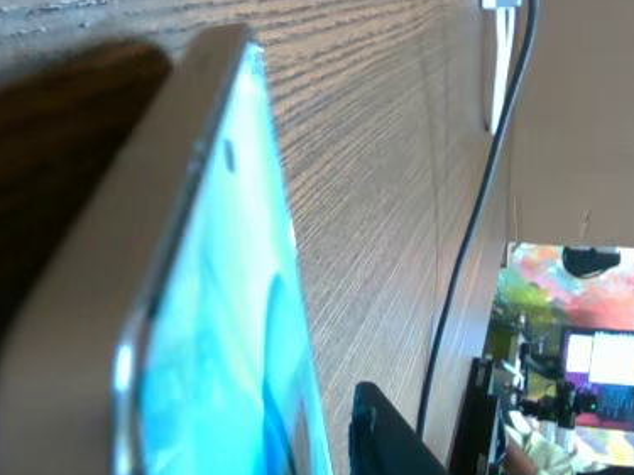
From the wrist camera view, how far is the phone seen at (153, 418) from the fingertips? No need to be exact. Close to 5 cm.
